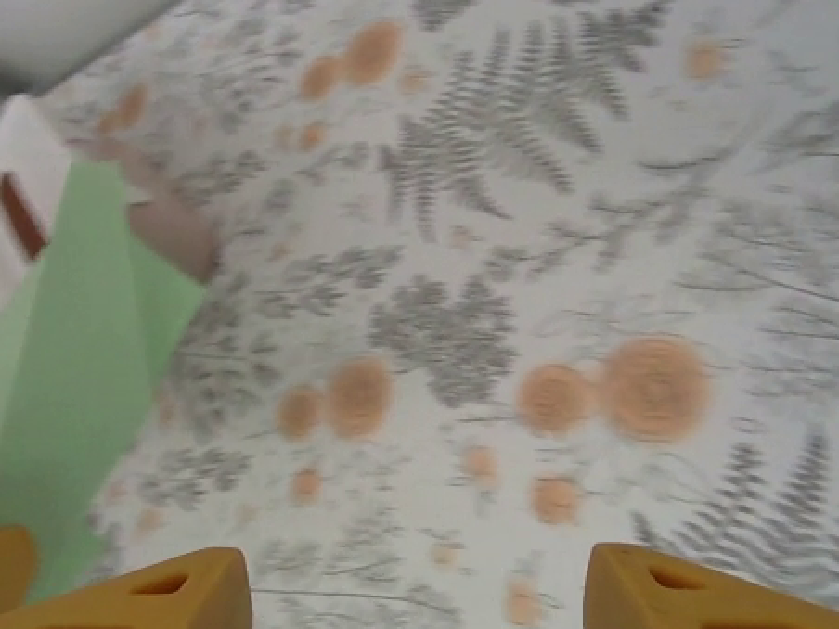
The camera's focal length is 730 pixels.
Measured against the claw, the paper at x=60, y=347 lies left.
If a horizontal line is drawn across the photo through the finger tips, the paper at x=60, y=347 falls above it.
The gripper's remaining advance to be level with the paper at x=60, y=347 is 7in.
